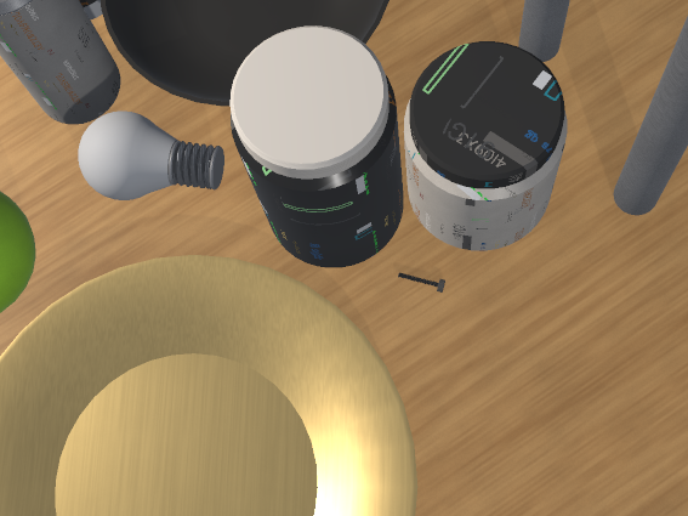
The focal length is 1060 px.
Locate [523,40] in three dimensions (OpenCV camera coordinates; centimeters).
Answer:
(10.4, -12.6, 61.9)

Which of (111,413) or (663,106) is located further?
(111,413)

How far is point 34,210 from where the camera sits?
628mm

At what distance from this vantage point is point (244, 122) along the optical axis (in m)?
0.476

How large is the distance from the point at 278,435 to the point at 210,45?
0.244 m

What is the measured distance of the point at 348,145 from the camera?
1.538 ft

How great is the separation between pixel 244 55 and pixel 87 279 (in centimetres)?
16.6

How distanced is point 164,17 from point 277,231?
17.3 cm

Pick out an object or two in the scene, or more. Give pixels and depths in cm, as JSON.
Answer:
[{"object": "jar", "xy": [320, 143], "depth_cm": 47.0}, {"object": "bulb", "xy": [143, 158], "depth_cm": 58.5}, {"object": "can", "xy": [38, 29], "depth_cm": 54.1}]

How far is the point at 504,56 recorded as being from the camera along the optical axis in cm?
51.9

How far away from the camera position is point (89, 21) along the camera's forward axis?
59.0 centimetres

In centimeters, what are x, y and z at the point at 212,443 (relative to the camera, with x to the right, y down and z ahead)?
(-7.1, 10.1, 57.1)

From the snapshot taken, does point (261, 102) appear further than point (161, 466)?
No

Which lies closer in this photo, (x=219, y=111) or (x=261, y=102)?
(x=261, y=102)

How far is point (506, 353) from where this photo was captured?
57.7cm

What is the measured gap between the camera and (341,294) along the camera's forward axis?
596 mm

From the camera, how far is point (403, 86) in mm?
633

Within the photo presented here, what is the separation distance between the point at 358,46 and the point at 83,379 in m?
0.245
